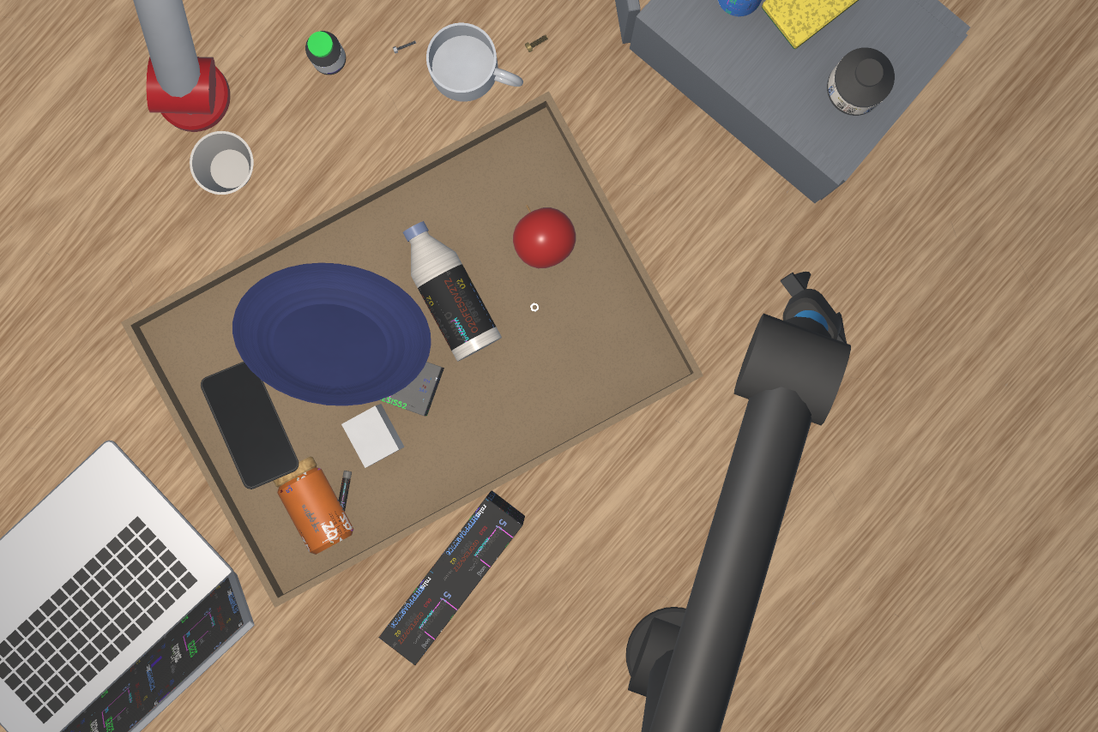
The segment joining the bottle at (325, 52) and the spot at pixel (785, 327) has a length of 0.73 metres.
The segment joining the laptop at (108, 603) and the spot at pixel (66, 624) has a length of 0.06 metres.
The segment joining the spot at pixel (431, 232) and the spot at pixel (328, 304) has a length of 0.17 metres.
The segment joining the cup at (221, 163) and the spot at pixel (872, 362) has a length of 0.86 metres.
